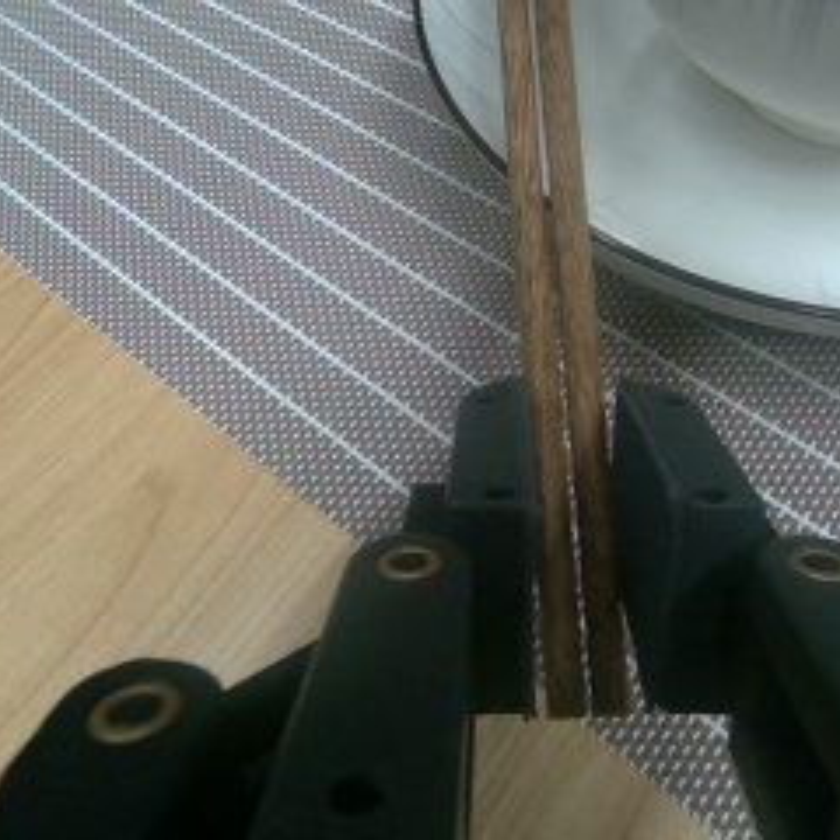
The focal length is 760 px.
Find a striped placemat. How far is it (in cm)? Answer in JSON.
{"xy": [208, 155], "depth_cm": 18.4}
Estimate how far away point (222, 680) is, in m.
0.13
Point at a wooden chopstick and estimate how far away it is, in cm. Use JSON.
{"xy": [554, 285], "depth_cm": 10.9}
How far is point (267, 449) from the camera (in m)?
0.15
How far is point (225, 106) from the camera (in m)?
0.19
